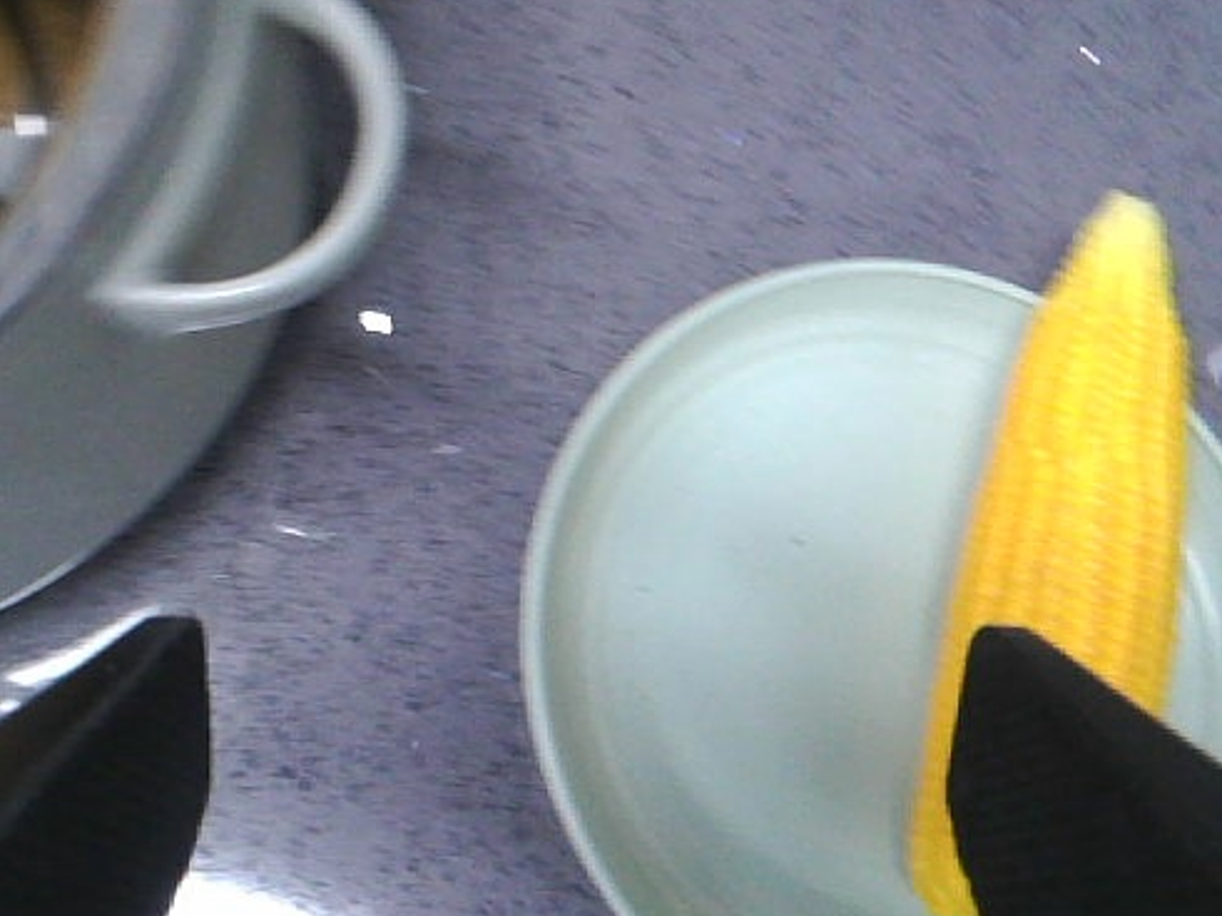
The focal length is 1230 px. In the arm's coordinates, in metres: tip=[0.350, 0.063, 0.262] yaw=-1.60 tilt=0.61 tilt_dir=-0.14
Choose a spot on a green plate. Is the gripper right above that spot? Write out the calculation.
Green plate: pixel (747, 541)
Going straight down, the gripper lands at: (513, 701)
Offset right in the image ≈ 0.060 m
Offset up in the image ≈ 0.042 m
Image right, in the arm's axes = (cos(yaw), sin(yaw)) = (cos(-1.60), sin(-1.60)) = (-0.029, -1.000)
Image up, in the arm's axes = (-sin(yaw), cos(yaw)) = (1.000, -0.029)
Move = offset right · image right + offset up · image up = 0.060 · (-0.029, -1.000) + 0.042 · (1.000, -0.029) = (0.040, -0.061) m
New position = tip + move = (0.350, 0.063) + (0.040, -0.061) = (0.390, 0.002) m
Length of the move = √(0.040² + (-0.061)²) = 0.073 m
Lined up (within 0.02 m)? 0.073 ≥ 0.02, so no
